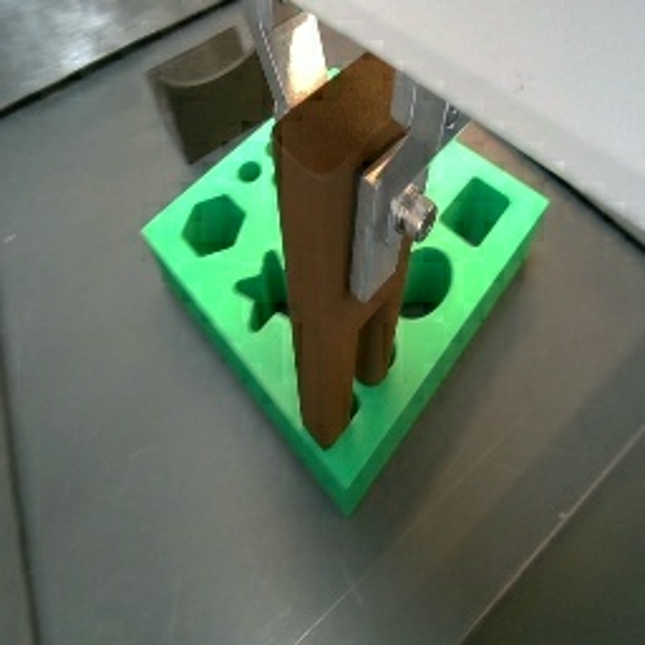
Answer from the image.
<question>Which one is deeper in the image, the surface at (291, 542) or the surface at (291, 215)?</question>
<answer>the surface at (291, 542)</answer>
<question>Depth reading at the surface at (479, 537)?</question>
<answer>0.250 meters</answer>
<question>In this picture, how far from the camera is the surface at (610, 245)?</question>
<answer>0.338 meters</answer>
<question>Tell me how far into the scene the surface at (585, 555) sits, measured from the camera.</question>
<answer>0.209 meters</answer>
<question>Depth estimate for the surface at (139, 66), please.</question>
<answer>0.534 meters</answer>
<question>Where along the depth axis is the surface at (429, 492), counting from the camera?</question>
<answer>0.264 meters</answer>
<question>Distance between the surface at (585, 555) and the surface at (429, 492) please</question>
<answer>0.088 meters</answer>
